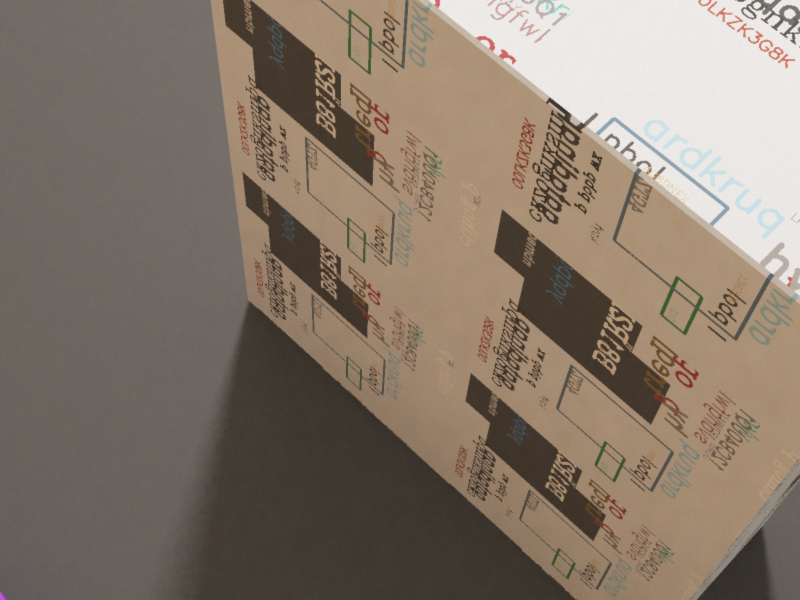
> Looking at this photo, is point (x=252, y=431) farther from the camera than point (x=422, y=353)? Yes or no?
Yes
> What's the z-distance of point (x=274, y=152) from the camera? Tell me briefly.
38.0 cm or so.
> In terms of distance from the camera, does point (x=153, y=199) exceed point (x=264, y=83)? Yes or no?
Yes
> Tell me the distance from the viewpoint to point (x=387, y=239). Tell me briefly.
That's 36.4 cm.
